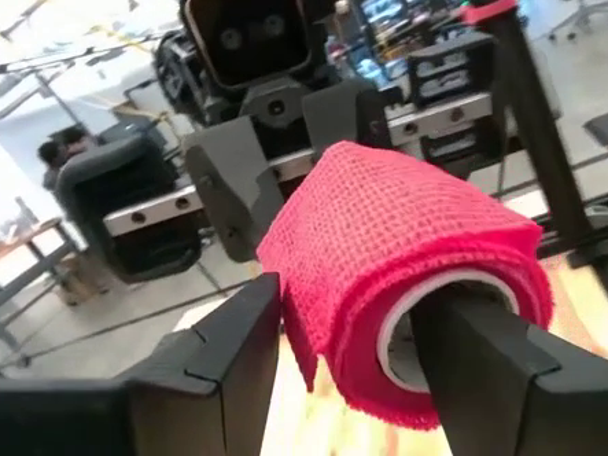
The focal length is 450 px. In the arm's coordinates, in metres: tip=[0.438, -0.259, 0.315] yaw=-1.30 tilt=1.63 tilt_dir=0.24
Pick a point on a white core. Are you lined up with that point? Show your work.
White core: pixel (405, 335)
Spot straight below the gripper: (350, 290)
Offset right in the picture ≈ 0.008 m
Offset up in the picture ≈ -0.018 m
Picture right, in the arm's axes = (cos(yaw), sin(yaw)) = (cos(-1.30), sin(-1.30)) = (0.267, -0.964)
Picture up, in the arm's axes = (-sin(yaw), cos(yaw)) = (0.964, 0.267)
Move = offset right × picture right + offset up × picture up = 0.008 × (0.267, -0.964) + (-0.018) × (0.964, 0.267) = (-0.015, -0.013) m
Goal = tip + move = (0.438, -0.259) + (-0.015, -0.013) = (0.423, -0.272) m
Length of the move = √((-0.015)² + (-0.013)²) = 0.01985 m
Lined up (within 0.02 m)? 0.01985 < 0.02, so yes
